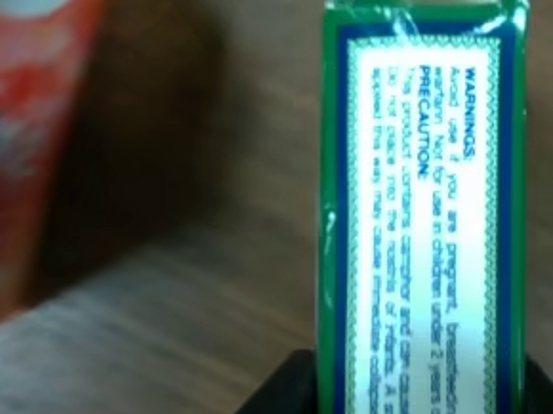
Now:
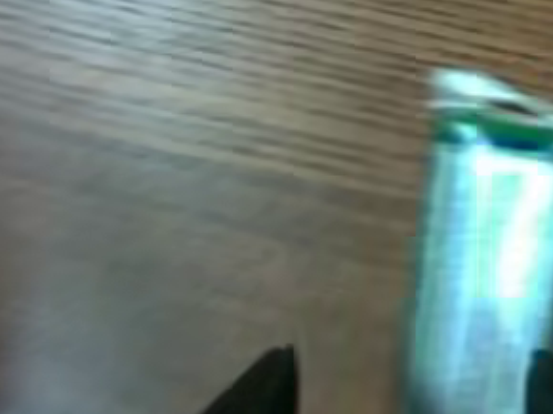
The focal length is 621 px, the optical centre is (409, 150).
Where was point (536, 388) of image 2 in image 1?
on the gripper
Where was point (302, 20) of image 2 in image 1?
out of view
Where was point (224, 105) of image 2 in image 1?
out of view
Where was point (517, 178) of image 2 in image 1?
moved
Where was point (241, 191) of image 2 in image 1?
out of view
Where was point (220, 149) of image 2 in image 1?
out of view
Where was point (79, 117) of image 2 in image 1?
out of view
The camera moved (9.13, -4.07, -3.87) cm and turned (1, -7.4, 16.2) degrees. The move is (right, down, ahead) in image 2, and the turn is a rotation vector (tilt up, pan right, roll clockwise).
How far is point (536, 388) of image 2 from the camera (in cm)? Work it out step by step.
Same point in image 1: it moves with the camera, so can't triangulate
Estimated depth ≈ 8.4 cm
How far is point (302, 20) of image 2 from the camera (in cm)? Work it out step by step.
Same point in image 1: out of view, so can't triangulate
Estimated depth ≈ 13.9 cm
